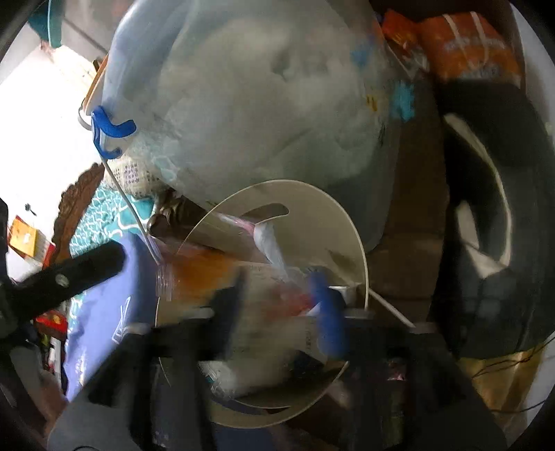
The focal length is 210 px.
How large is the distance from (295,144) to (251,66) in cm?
6.3

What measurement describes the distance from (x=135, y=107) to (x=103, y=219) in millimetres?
1488

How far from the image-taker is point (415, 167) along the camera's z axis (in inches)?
13.28

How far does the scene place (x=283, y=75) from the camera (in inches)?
3.92

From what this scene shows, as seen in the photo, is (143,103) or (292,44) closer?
(292,44)

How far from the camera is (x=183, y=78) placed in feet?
0.326

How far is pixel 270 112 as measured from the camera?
0.118m

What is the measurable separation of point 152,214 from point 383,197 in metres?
0.562

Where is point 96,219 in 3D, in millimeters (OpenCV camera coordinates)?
(-1573, -27, 1363)

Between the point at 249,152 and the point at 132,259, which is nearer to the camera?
the point at 249,152

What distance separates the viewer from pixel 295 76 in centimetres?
10.3

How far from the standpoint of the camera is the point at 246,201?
203mm

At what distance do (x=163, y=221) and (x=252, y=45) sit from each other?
0.476 meters

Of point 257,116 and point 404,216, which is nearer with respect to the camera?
point 257,116

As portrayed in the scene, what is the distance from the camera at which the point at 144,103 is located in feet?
0.411

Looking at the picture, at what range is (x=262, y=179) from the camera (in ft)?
0.597

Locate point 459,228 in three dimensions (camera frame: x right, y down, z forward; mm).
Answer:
(281, 10, 238)
